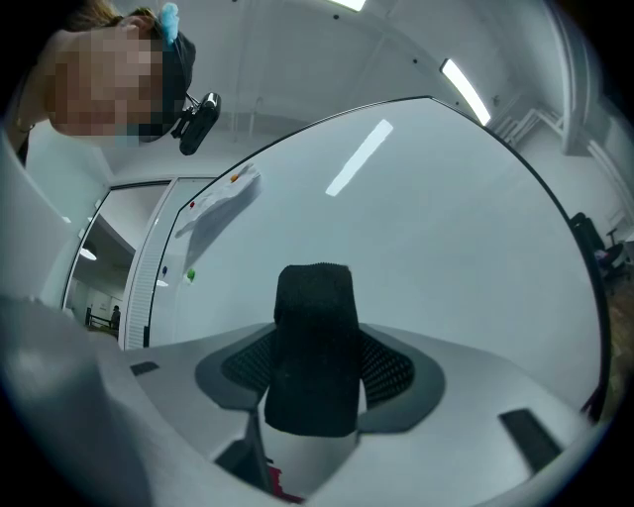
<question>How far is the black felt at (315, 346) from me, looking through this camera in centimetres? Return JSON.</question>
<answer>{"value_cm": 8.7}</answer>
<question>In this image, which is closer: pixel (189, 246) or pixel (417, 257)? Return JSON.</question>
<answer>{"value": "pixel (417, 257)"}</answer>
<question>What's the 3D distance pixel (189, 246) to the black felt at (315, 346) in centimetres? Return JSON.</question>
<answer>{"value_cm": 50.7}</answer>
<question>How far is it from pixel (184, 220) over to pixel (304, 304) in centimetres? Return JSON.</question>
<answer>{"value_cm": 71.1}</answer>
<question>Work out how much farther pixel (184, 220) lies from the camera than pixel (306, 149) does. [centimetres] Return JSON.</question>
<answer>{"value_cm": 16.1}</answer>
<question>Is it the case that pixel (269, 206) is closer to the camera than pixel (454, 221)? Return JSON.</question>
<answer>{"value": false}</answer>
